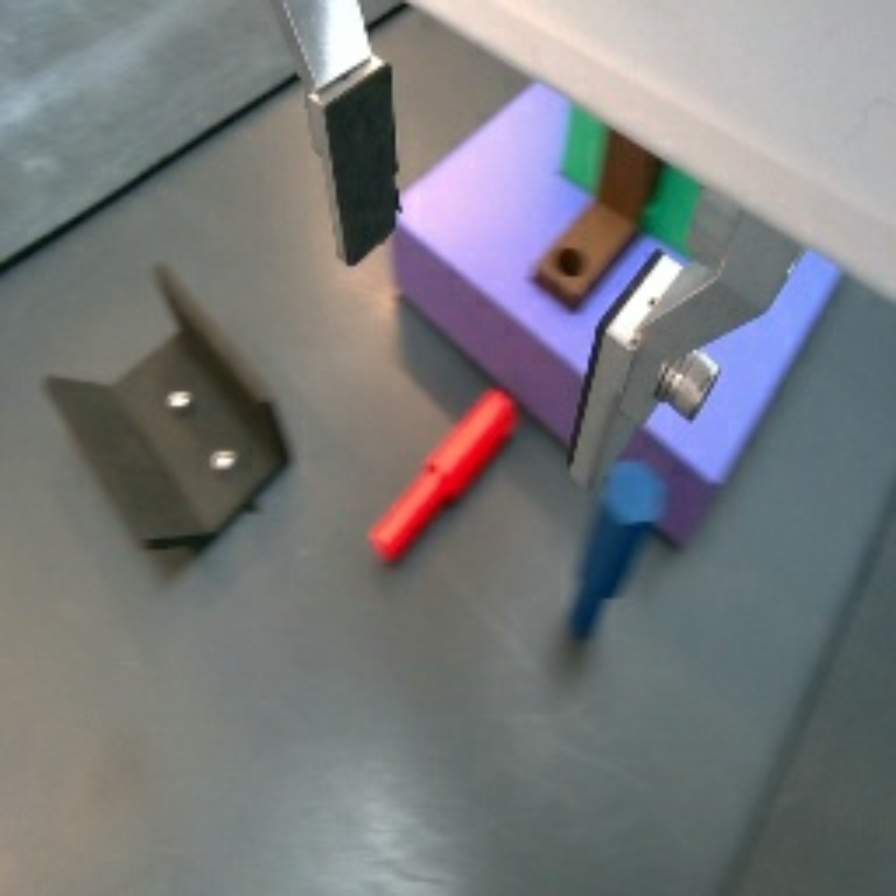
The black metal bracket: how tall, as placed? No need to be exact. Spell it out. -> five centimetres
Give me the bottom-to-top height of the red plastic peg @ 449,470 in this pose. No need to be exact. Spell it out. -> two centimetres
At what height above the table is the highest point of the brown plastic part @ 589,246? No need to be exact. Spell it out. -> nine centimetres
